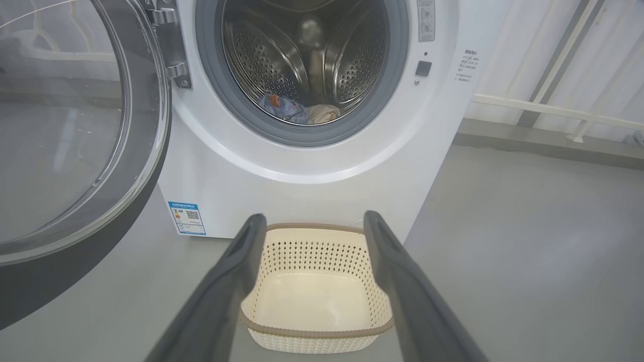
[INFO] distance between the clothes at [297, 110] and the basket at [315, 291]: 41.0cm.
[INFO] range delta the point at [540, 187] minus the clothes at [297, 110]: 48.9cm.
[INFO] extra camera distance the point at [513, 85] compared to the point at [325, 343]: 87.0cm.
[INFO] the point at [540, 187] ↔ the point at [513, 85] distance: 56.0cm.
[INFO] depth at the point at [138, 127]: 27.1cm.
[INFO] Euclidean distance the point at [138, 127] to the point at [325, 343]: 38.6cm.
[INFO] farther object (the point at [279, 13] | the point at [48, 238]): The point at [279, 13].
